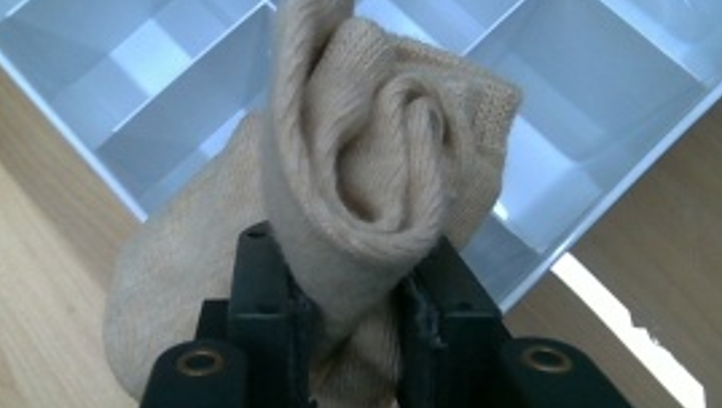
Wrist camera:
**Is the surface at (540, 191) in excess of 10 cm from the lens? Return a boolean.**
True

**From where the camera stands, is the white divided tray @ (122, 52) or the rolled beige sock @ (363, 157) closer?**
The rolled beige sock.

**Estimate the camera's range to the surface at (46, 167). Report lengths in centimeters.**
About 24.1 cm.

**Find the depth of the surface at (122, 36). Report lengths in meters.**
About 0.250 m.

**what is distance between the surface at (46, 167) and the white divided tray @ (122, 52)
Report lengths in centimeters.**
About 6.1 cm.

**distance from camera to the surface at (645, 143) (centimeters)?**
About 19.5 cm.

